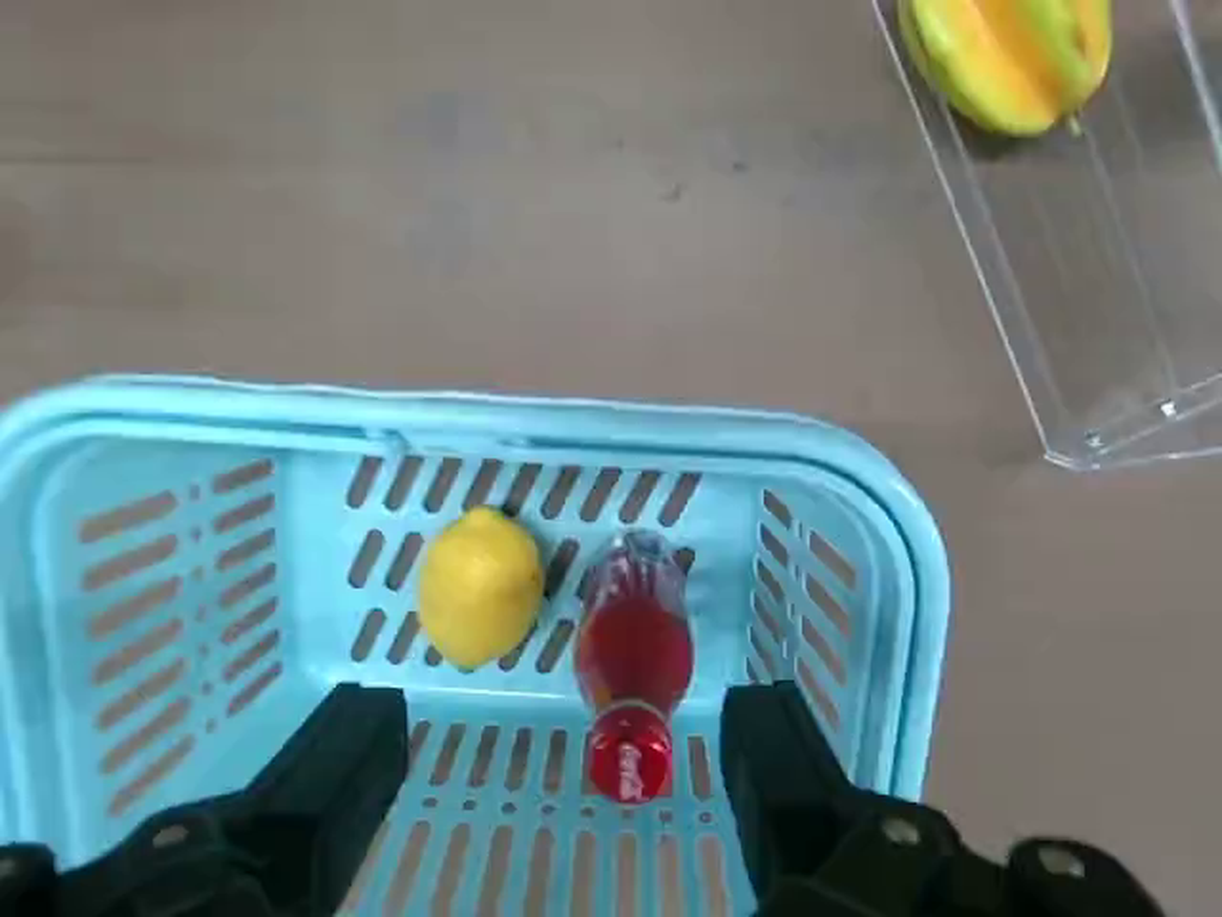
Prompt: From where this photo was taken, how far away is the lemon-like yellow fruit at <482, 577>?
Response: Close to 14.3 in.

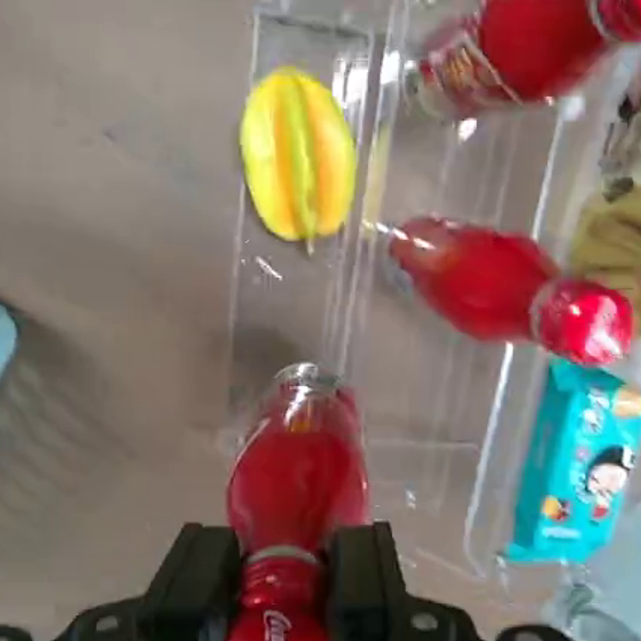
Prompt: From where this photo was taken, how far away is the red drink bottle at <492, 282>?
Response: Close to 9.4 in.

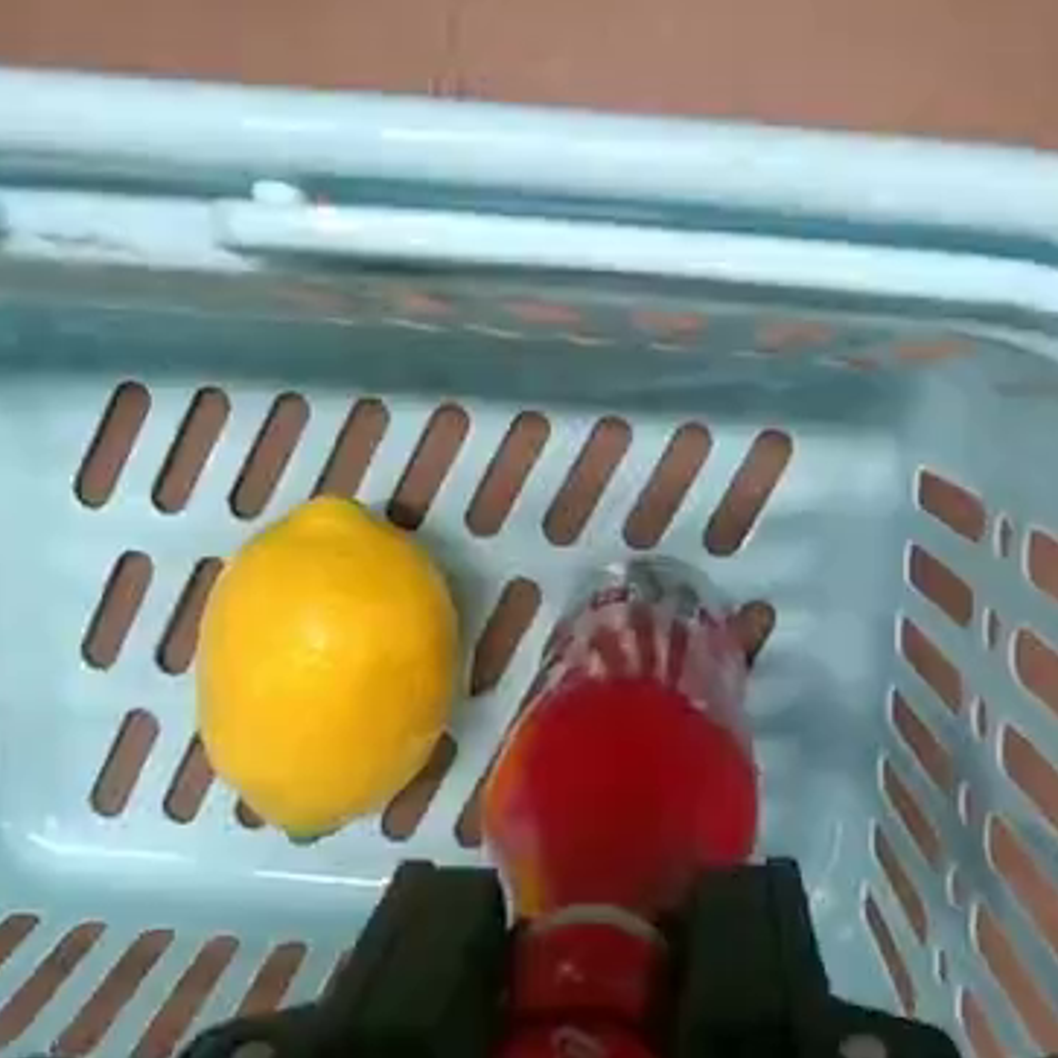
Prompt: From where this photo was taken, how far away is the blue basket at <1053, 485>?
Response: Close to 7.5 in.

